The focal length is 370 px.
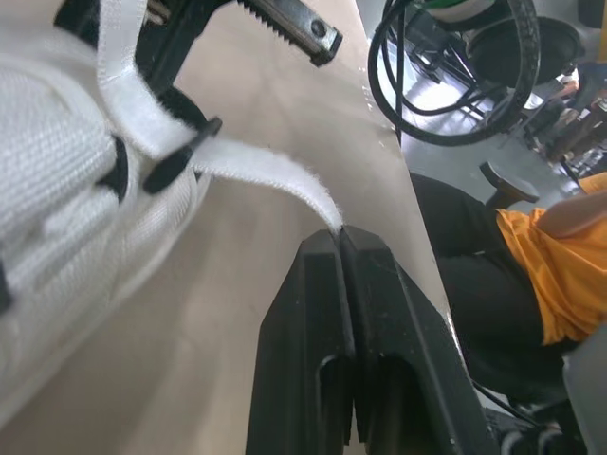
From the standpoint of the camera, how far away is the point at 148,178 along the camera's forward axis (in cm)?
8.4

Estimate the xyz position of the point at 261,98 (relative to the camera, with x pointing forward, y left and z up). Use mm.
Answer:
(262, 32, 93)

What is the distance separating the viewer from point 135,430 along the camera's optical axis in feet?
0.357

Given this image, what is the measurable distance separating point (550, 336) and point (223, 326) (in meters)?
1.035

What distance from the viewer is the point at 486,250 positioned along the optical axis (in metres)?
0.979

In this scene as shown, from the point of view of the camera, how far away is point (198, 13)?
11.7 cm

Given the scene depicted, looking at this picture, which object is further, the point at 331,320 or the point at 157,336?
the point at 157,336

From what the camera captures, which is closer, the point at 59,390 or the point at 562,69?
the point at 59,390

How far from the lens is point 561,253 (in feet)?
2.923

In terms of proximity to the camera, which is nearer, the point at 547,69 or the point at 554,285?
the point at 547,69

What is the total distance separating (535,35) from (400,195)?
0.154 metres

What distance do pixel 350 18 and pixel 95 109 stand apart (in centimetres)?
51.0

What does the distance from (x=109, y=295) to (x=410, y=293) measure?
89 mm

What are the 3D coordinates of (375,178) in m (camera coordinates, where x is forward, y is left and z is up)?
(0.269, -0.049, 0.037)

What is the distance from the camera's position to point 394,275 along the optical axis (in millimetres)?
71

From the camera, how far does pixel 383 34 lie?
225 millimetres

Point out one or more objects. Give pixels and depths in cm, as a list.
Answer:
- person [559, 255]: 89.8 cm

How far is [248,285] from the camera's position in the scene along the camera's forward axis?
159 mm
